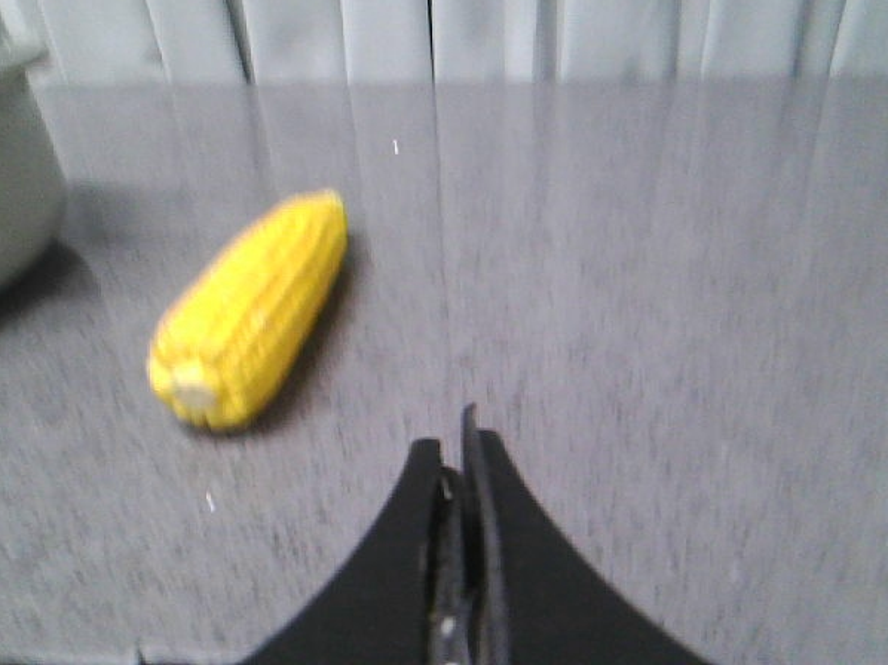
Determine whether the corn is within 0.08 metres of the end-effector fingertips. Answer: no
